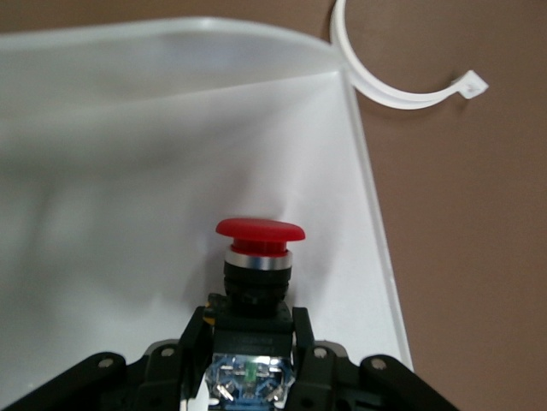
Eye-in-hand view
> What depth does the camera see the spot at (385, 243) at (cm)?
32.6cm
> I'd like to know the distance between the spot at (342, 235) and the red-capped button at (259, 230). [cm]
5.8cm
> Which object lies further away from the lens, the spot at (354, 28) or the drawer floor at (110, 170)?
the spot at (354, 28)
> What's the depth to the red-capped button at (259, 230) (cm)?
14.5cm
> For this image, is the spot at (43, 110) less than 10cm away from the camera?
no
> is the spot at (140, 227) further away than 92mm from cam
yes
